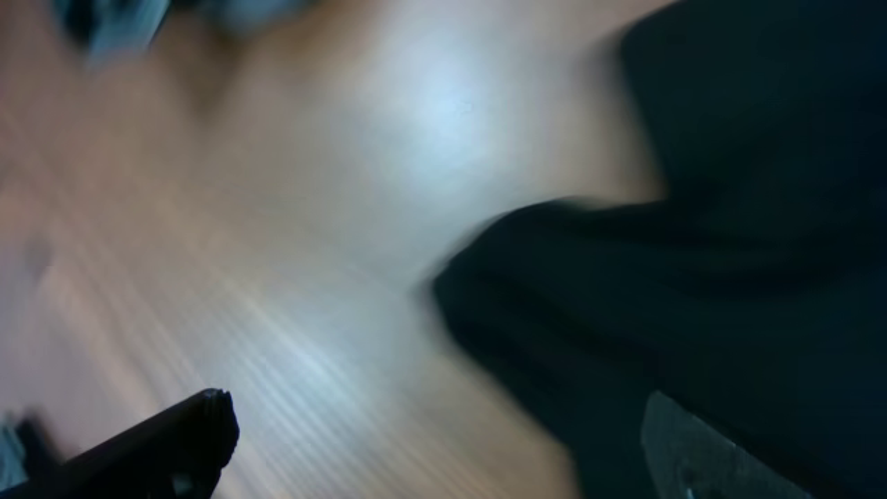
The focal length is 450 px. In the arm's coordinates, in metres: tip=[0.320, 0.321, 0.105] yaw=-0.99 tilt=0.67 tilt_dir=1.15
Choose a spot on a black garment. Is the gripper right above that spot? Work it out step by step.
Black garment: at (700, 295)
Spot straight below the gripper: (539, 357)
Gap right in the picture ≈ 0.063 m
Gap up in the picture ≈ 0.027 m
Picture right, in the arm's axes = (cos(yaw), sin(yaw)) = (cos(-0.99), sin(-0.99)) = (0.549, -0.836)
Picture up, in the arm's axes = (-sin(yaw), cos(yaw)) = (0.836, 0.549)
Move = gap right × picture right + gap up × picture up = 0.063 × (0.549, -0.836) + 0.027 × (0.836, 0.549) = (0.057, -0.038) m
New position = tip + move = (0.320, 0.321) + (0.057, -0.038) = (0.377, 0.283) m
Length of the move = √(0.057² + (-0.038)²) = 0.069 m
Lined up (within 0.02 m)? 0.069 ≥ 0.02, so no
